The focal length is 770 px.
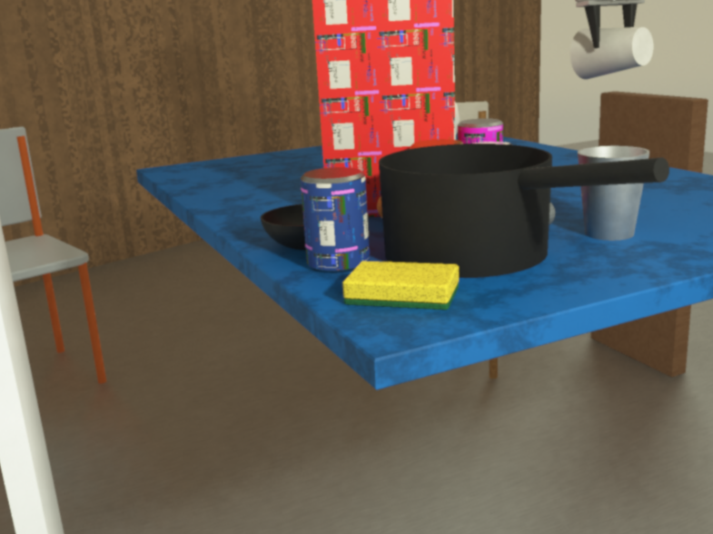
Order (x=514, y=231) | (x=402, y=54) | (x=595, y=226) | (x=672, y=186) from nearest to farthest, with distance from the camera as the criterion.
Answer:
(x=514, y=231) < (x=595, y=226) < (x=402, y=54) < (x=672, y=186)

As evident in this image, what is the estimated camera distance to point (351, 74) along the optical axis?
1.062 metres

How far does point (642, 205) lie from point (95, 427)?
184.4cm

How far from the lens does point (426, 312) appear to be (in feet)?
2.474

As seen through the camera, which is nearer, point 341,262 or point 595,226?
point 341,262

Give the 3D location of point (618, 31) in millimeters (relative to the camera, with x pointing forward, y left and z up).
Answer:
(1026, -348, 312)

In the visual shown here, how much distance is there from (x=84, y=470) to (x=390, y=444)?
849 mm

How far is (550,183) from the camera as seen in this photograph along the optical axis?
78.3cm

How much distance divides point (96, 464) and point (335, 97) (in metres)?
1.518

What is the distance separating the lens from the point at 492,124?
111.0 cm

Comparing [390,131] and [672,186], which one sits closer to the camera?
[390,131]

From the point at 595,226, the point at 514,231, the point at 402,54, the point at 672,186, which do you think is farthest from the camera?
the point at 672,186

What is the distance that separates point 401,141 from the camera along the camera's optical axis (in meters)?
1.087

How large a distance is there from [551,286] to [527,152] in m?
0.215

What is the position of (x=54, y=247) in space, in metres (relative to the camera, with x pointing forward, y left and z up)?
(2.639, 1.029, 0.067)

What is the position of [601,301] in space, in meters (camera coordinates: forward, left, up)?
(0.758, -0.240, -0.033)

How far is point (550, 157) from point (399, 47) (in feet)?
0.968

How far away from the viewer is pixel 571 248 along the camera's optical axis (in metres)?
0.927

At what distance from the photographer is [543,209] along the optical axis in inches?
33.94

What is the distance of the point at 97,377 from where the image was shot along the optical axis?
8.728ft

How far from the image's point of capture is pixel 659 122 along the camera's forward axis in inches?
91.56

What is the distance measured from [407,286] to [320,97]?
1.363 feet
